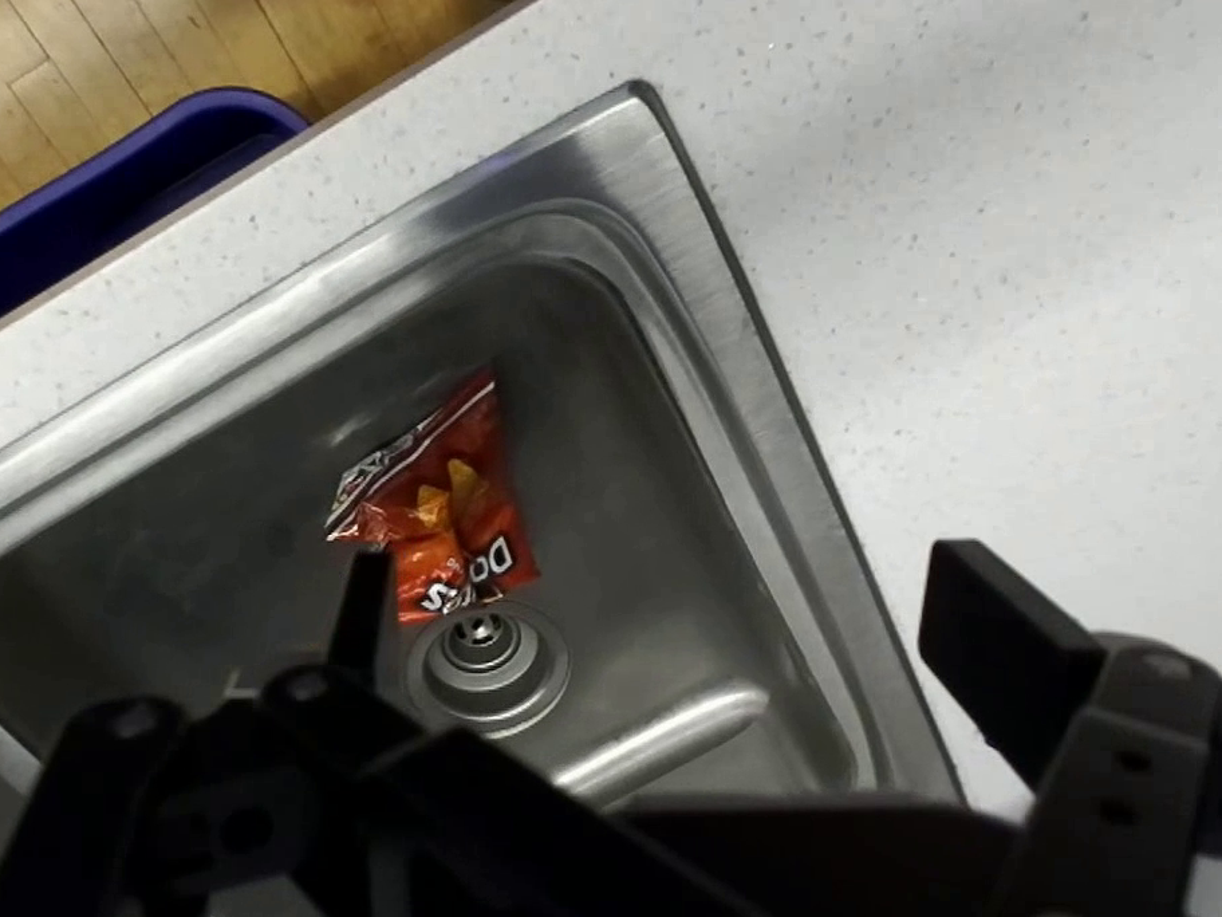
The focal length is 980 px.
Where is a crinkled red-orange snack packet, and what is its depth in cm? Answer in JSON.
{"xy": [422, 504], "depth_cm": 52.0}
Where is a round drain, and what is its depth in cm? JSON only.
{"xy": [488, 658], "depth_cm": 69.5}
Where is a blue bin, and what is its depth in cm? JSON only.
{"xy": [35, 243], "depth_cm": 79.7}
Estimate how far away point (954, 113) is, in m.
0.411
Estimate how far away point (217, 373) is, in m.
0.406
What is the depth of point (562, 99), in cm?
38.4
